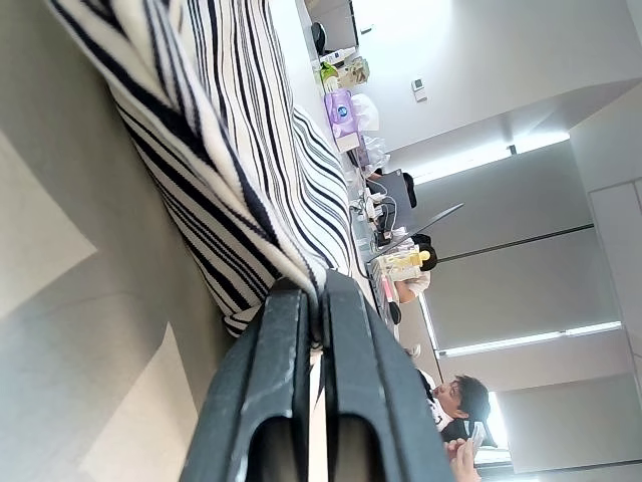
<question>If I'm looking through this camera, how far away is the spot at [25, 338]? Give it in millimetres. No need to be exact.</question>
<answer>65 millimeters.</answer>
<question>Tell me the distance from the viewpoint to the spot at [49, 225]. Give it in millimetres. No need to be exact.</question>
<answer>74 millimeters.</answer>
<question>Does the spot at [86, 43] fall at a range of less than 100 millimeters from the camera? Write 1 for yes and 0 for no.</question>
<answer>1</answer>
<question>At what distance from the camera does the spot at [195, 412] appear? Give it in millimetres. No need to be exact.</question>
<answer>99 millimeters.</answer>
